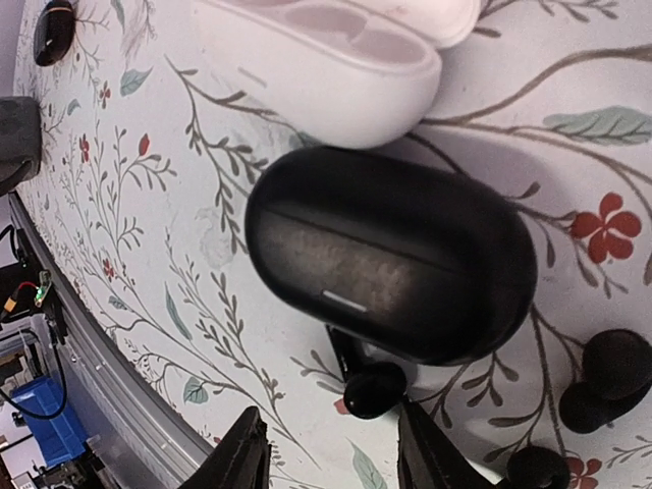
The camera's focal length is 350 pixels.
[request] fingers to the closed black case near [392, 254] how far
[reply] 2.4 inches
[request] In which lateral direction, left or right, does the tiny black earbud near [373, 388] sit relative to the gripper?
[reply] right
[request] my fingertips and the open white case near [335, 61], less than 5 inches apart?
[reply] yes
